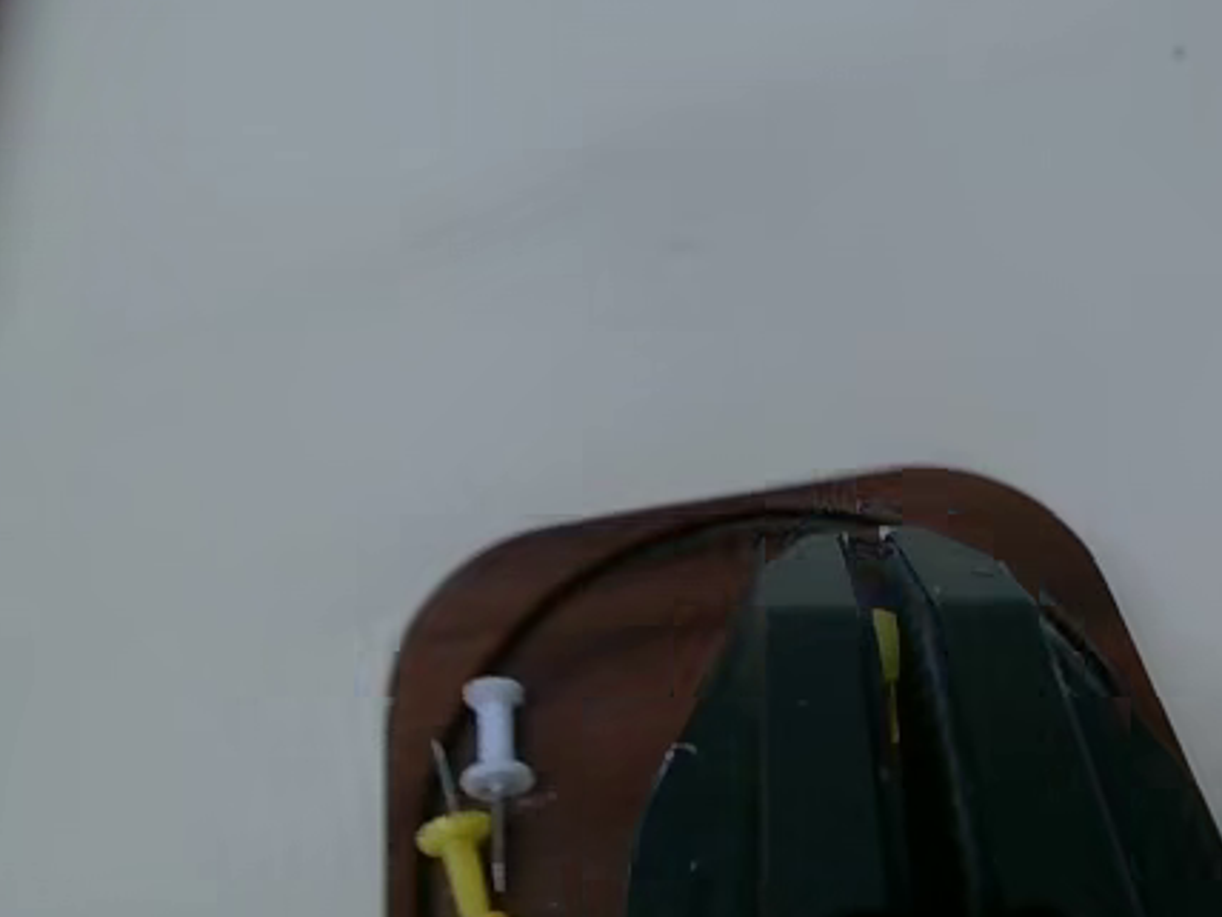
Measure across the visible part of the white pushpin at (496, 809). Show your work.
Real size ≈ 2.3 cm
Opposite edges: (496, 678), (496, 889)
Size in the image = 889 - 678 = 211 px
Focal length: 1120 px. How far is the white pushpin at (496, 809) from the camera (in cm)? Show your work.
Distance = focal length · real size / size in the image = 1120 · 2.3 / 211 = 12.2 cm
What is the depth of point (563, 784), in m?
0.126
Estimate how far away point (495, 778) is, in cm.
12.5
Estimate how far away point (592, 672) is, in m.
0.133
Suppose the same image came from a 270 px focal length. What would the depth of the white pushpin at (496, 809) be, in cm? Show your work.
Distance = focal length · real size / size in the image = 270 · 2.3 / 211 = 2.9 cm
